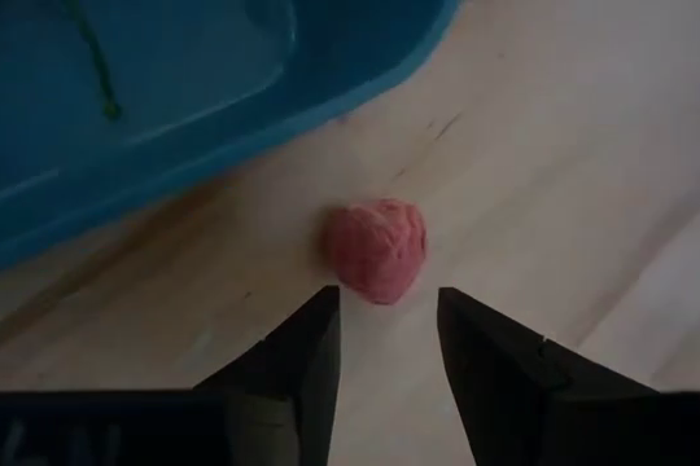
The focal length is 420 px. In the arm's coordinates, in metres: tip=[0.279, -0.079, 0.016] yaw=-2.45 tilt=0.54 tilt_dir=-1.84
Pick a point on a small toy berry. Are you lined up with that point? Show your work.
Small toy berry: pixel (379, 249)
Going straight down, the gripper lands at: (376, 304)
Error right in the picture: about 0.000 m
Error up in the picture: about 0.016 m
Picture right, in the arm's axes = (cos(yaw), sin(yaw)) = (cos(-2.45), sin(-2.45)) = (-0.770, -0.638)
Picture up, in the arm's axes = (-sin(yaw), cos(yaw)) = (0.638, -0.770)
Move = error right * picture right + error up * picture up = 0.000 * (-0.770, -0.638) + 0.016 * (0.638, -0.770) = (0.010, -0.012) m
Target = tip + move = (0.279, -0.079) + (0.010, -0.012) = (0.289, -0.091) m
Distance to move = sqrt(0.010^2 + (-0.012)^2) = 0.016 m
Lined up (within 0.02 m)? 0.016 < 0.02, so yes
